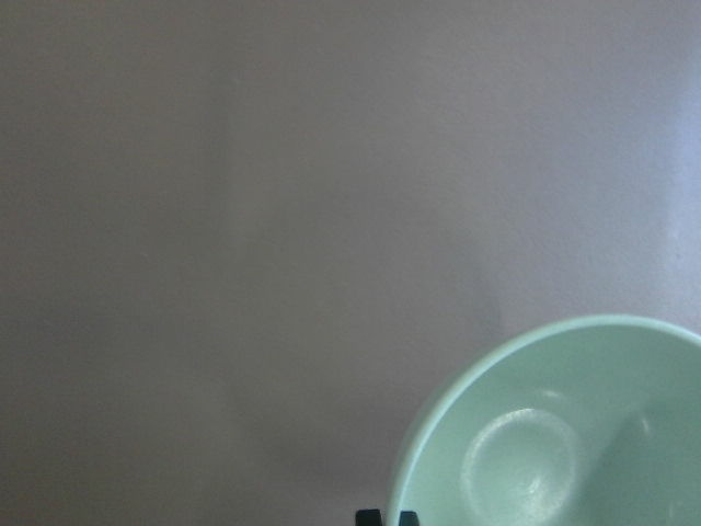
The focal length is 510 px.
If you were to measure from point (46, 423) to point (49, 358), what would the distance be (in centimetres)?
2.5

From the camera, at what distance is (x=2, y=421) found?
19.4cm

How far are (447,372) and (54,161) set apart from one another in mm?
191

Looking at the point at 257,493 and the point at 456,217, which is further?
the point at 456,217

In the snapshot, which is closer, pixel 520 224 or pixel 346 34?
pixel 346 34

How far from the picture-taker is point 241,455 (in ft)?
0.70

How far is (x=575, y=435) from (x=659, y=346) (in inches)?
1.81

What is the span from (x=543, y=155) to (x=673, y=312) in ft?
0.38

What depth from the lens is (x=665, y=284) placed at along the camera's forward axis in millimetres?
276

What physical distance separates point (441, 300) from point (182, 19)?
16.9cm

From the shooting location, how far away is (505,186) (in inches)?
9.91

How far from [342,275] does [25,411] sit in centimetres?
13.6

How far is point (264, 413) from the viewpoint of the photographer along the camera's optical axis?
0.714 feet

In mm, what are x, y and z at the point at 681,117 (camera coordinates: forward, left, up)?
(283, -184, 83)

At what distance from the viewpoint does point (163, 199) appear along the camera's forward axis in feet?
0.69

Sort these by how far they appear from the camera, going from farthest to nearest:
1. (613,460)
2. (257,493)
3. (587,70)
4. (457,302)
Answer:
(587,70) → (457,302) → (257,493) → (613,460)

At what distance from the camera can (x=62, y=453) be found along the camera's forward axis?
19.8 cm

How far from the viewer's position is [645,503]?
188 mm

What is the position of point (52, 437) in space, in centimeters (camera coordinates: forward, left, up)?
(19.7, 11.6, -6.7)

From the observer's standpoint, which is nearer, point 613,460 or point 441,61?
point 613,460

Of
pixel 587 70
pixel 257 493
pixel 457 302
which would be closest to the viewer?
pixel 257 493

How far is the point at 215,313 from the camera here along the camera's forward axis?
0.21 m

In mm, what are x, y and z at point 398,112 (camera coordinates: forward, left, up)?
(238, -22, 72)
